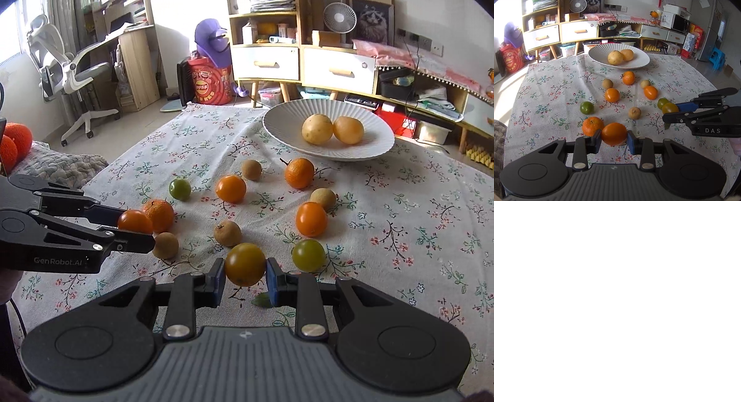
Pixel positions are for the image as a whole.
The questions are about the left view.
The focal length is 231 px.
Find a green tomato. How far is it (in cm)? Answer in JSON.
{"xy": [309, 255], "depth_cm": 18.6}
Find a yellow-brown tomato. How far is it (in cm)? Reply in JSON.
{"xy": [245, 264], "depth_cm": 13.1}
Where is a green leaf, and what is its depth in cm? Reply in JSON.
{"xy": [261, 298], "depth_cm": 18.2}
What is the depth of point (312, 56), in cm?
90.7
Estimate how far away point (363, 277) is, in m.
0.180
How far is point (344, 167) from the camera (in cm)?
28.5
